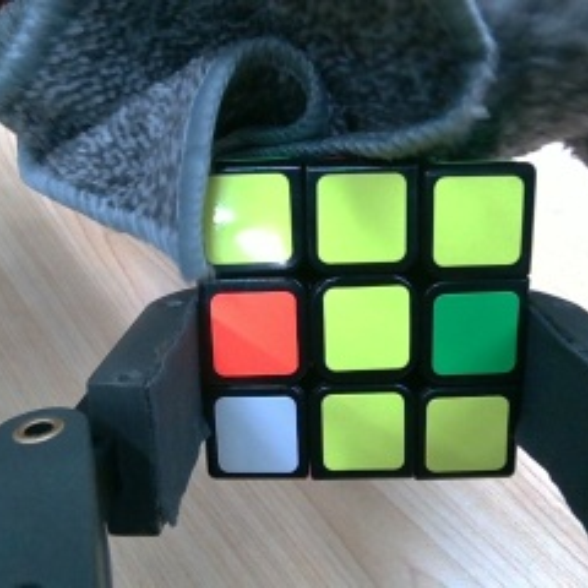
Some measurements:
Can you estimate how wide the cube seen at (366,319) actually is?
=> 54 millimetres
Give me the range from the camera to the cube seen at (366,319).
=> 89 millimetres
What is the depth value of the cloth seen at (287,84)?
=> 110 millimetres
